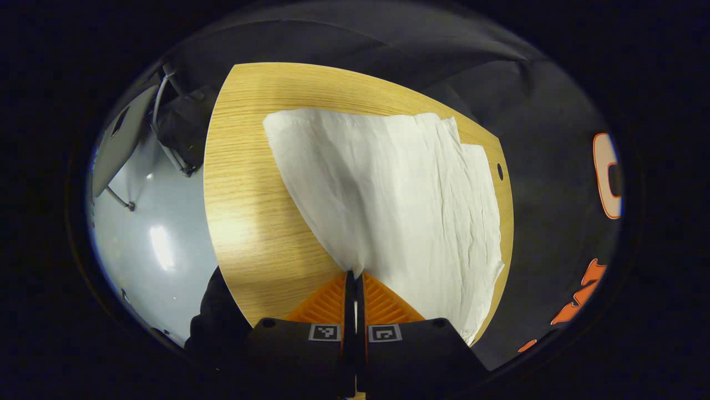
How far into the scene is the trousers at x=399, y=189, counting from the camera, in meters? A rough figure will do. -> About 0.17 meters
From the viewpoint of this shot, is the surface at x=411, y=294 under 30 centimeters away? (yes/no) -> Yes
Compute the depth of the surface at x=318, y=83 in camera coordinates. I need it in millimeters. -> About 144 millimeters
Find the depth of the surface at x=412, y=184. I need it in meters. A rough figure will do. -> About 0.18 meters
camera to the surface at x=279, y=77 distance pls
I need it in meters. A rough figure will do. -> About 0.12 meters
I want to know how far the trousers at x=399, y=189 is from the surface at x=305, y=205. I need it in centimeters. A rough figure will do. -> About 9 centimeters
